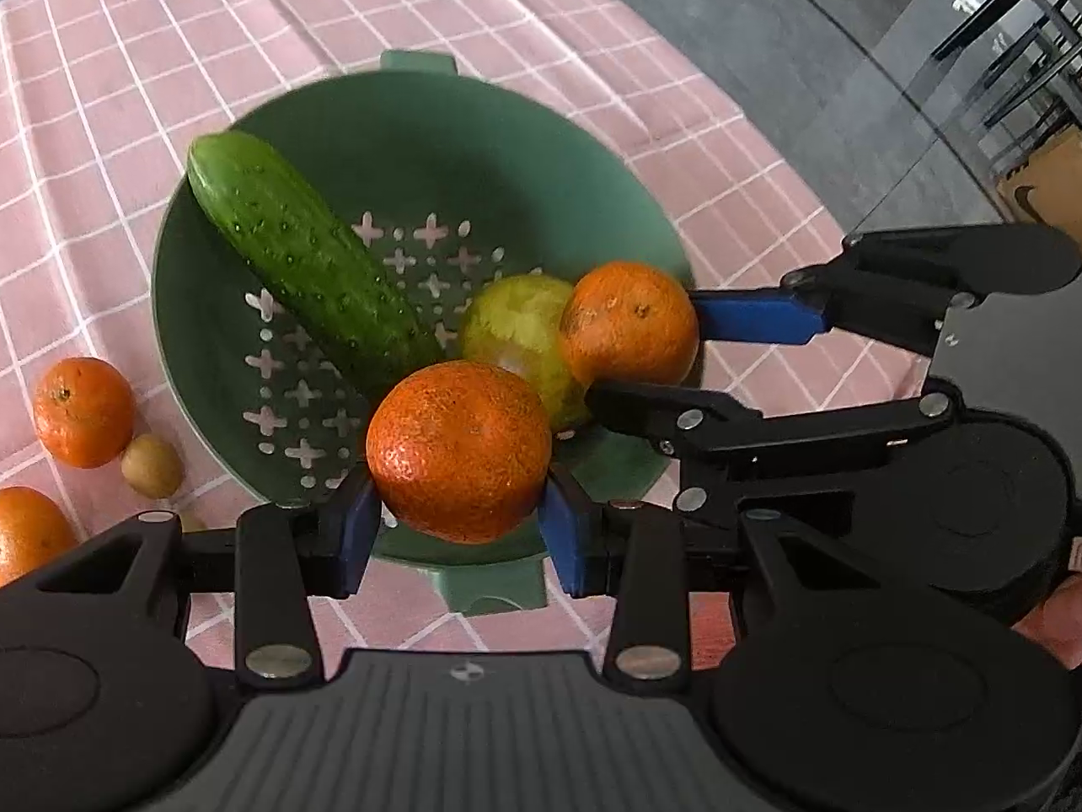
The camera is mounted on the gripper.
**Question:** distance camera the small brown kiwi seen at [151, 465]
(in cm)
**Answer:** I'd estimate 21.3 cm.

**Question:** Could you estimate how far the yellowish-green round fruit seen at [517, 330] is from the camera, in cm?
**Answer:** Looks like 23.3 cm.

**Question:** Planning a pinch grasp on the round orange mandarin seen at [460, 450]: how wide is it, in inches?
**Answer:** My estimate is 1.6 in.

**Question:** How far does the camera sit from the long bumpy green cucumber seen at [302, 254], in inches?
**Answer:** About 8.0 in.

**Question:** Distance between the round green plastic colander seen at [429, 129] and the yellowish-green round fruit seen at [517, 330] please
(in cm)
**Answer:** About 10.2 cm, straight-line.

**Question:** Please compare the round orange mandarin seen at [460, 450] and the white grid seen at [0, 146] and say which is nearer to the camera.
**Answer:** The closer one is the round orange mandarin.

